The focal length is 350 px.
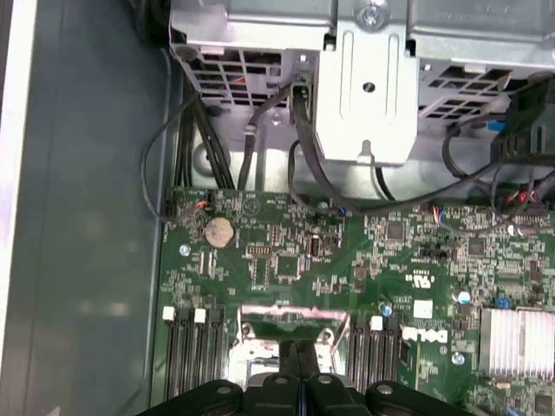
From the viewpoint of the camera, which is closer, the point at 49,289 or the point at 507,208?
the point at 49,289

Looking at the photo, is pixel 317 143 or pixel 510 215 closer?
pixel 317 143

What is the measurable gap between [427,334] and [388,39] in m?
0.19

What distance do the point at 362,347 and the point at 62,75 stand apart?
0.744 feet

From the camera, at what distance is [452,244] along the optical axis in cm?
24.1

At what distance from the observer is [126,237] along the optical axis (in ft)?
0.62

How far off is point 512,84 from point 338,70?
0.340 ft

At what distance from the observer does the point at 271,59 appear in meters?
0.18

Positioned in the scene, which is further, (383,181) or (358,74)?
(383,181)

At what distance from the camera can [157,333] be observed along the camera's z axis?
0.772 feet

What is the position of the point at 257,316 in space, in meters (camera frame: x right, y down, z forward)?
(-0.013, 0.072, 0.238)

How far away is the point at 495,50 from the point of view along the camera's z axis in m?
0.17

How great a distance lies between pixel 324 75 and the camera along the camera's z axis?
0.16m

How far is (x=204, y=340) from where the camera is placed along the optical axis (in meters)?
0.23

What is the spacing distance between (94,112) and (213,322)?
0.14 m

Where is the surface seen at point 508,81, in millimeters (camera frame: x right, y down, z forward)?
(126, -71, 185)

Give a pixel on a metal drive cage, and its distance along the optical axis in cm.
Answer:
[364,78], 16.2 cm

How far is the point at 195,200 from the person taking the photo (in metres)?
0.24
